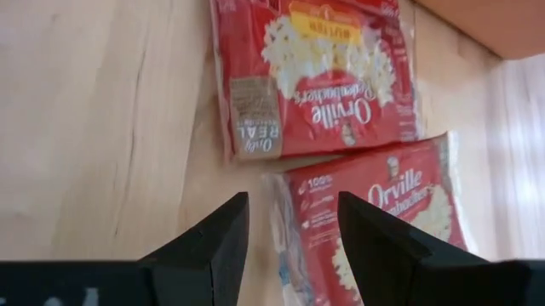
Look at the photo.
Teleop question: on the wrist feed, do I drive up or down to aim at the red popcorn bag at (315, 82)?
Up.
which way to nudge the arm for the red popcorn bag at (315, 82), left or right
Right.
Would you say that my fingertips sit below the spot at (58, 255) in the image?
No.
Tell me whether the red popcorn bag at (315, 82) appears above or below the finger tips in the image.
Above.
